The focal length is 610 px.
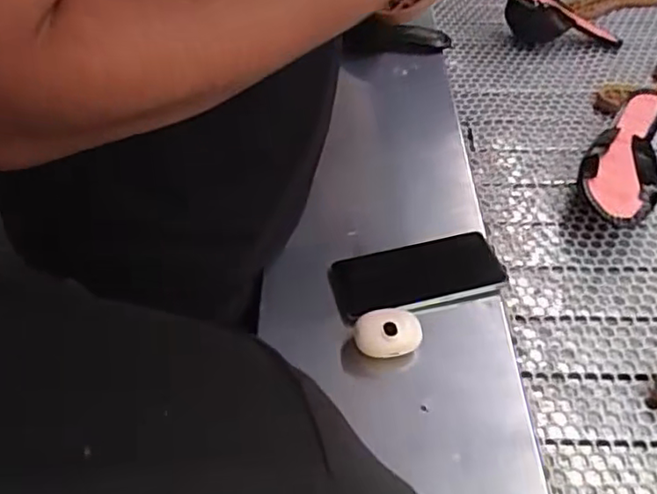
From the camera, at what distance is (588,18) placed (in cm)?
100.0

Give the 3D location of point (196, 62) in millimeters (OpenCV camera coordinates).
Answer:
(-68, -96, 318)

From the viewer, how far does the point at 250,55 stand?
0.347 meters

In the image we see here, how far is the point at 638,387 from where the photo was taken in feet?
1.841

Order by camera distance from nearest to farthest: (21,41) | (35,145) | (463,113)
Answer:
(21,41) → (35,145) → (463,113)

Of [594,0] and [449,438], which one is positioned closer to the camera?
[449,438]

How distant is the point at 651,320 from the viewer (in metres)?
0.613

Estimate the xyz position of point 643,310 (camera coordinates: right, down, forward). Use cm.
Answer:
(31.5, 6.4, 62.0)

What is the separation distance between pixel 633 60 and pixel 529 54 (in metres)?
0.151

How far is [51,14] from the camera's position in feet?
0.884

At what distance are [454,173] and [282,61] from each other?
0.394 meters

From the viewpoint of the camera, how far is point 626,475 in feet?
1.673

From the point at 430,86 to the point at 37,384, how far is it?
0.746m

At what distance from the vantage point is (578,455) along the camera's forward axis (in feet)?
1.710

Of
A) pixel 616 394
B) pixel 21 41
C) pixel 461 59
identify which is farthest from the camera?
pixel 461 59

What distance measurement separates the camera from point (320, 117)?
1.756ft

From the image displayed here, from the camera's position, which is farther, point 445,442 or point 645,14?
point 645,14

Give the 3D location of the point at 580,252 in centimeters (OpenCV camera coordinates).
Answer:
(27.5, 0.6, 67.4)

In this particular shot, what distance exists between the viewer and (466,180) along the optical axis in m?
0.716

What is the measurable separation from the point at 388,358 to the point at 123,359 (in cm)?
36.5

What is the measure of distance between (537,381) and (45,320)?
1.537ft

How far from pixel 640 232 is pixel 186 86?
0.566m
